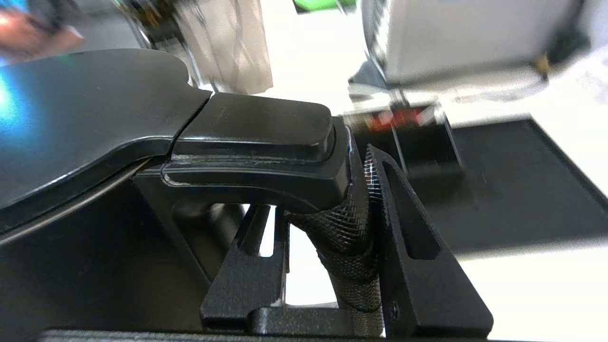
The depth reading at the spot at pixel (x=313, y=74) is 0.71 metres.
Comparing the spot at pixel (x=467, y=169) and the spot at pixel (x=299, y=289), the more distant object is the spot at pixel (x=467, y=169).
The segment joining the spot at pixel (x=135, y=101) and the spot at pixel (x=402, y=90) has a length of 0.61 metres.
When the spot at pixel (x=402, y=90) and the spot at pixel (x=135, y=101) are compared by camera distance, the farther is the spot at pixel (x=402, y=90).
